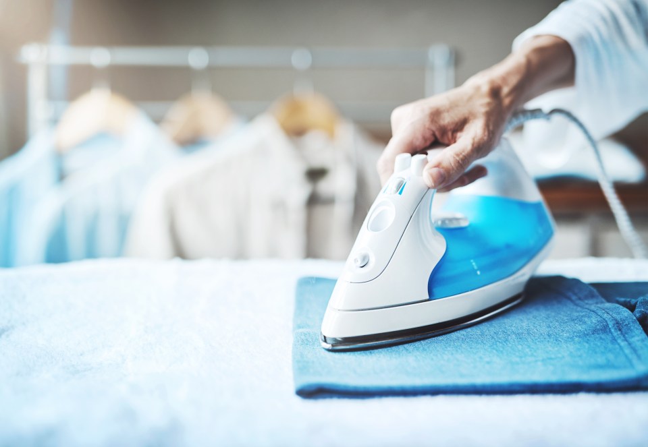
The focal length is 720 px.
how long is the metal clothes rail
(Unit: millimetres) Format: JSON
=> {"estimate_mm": 1130}
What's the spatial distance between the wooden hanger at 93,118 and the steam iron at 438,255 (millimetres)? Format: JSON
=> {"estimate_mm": 1131}
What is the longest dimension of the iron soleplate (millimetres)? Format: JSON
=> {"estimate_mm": 206}
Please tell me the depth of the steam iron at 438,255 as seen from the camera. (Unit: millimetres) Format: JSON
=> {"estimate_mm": 751}
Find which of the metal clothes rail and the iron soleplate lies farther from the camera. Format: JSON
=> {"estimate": "metal clothes rail"}
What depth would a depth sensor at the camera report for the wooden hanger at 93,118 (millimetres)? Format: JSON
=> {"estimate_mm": 1636}
